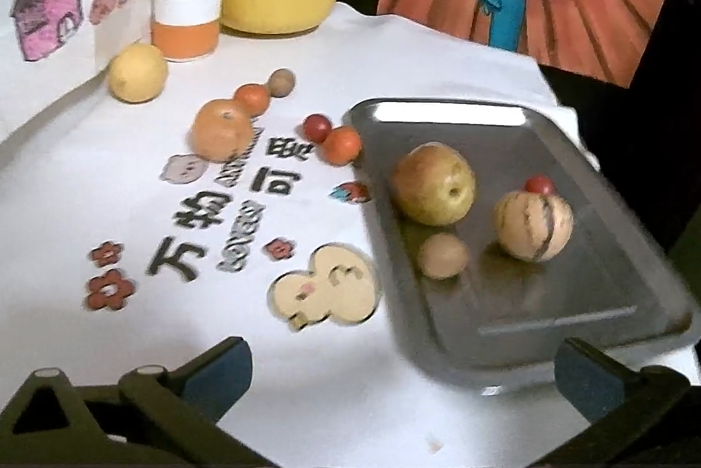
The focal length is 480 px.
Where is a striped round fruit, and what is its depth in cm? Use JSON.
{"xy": [532, 225], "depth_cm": 28.9}
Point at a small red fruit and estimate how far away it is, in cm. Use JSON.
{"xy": [315, 127], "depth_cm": 37.8}
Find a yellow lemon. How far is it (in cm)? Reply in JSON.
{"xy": [136, 75], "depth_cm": 36.5}
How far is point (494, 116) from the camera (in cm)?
46.7
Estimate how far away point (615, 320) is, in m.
0.285
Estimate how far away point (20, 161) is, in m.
0.277
